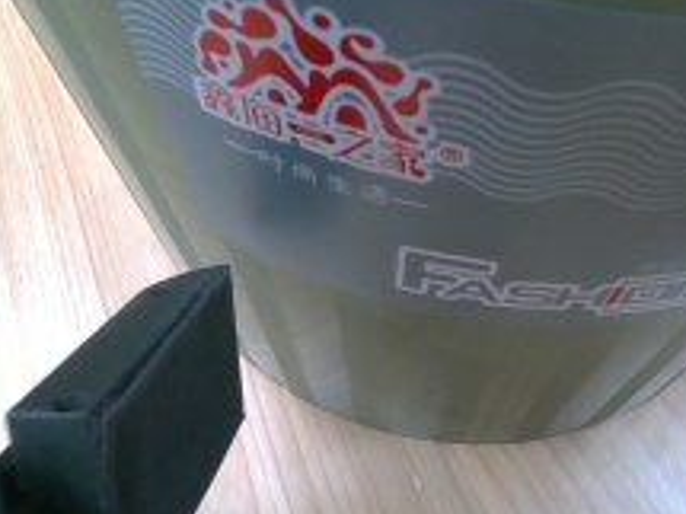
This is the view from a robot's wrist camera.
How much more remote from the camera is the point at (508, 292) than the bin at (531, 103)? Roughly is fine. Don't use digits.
one inch
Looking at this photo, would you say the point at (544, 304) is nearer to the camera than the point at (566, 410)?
yes
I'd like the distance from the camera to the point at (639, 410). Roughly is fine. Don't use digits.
six inches
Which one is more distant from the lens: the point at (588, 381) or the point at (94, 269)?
the point at (94, 269)
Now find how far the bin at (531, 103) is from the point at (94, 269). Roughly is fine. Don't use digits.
six inches
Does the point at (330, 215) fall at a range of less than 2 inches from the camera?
no
